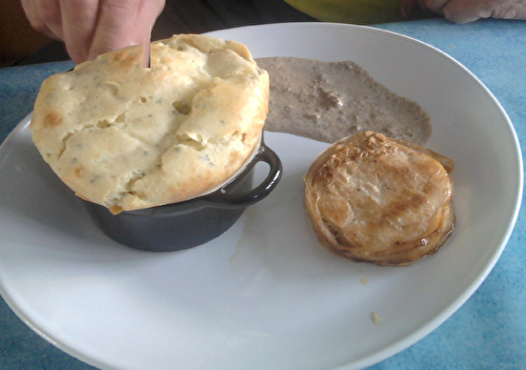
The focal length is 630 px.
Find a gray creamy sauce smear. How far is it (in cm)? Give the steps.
Pixel: (337, 103)
Endpoints: (271, 86), (429, 124)
Apparent span = sqrt((429 - 271)^2 + (124 - 86)^2) = 163 px
Actual span: about 10.3 cm
Depth = focal length * actual span / apparent span = 630 * 10.3 / 163 = 39.8 cm
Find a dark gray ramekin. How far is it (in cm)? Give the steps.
Pixel: (190, 211)
Endpoints: (113, 239), (279, 180)
Apparent span = sqrt((279 - 113)^2 + (239 - 180)^2) = 176 px
Actual span: about 8.6 cm
Depth = focal length * actual span / apparent span = 630 * 8.6 / 176 = 30.8 cm
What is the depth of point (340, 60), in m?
0.427
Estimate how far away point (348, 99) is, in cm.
40.3
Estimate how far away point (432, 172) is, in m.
0.320
